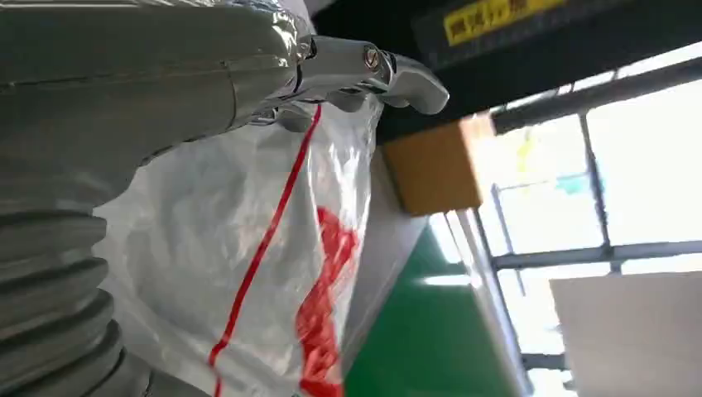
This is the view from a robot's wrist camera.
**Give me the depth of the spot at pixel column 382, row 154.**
About 38.1 centimeters

